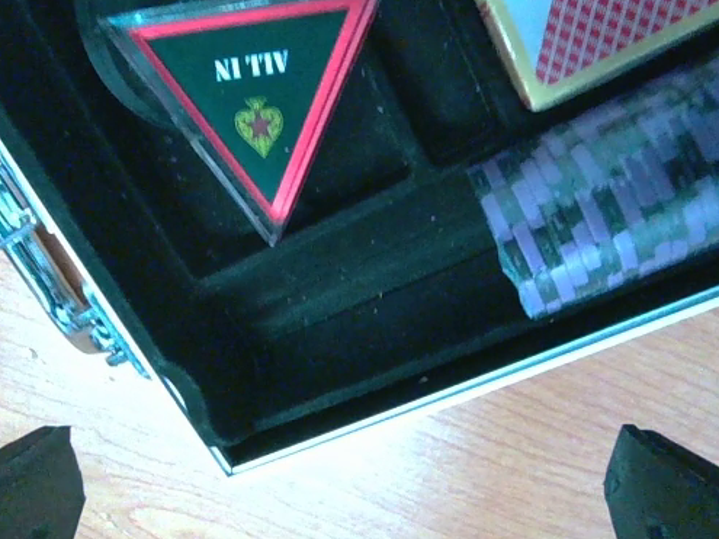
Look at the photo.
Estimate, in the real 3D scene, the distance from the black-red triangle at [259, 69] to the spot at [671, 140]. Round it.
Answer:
9 centimeters
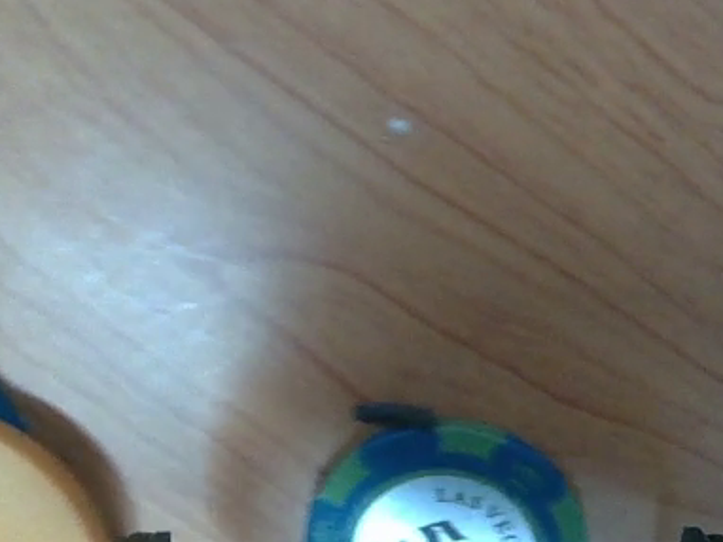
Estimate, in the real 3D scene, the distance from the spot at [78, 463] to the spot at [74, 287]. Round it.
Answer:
3 centimeters
